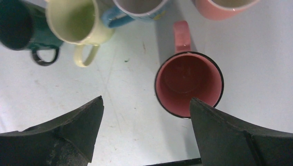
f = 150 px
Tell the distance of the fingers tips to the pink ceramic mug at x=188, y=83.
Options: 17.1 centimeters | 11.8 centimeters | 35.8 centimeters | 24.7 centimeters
17.1 centimeters
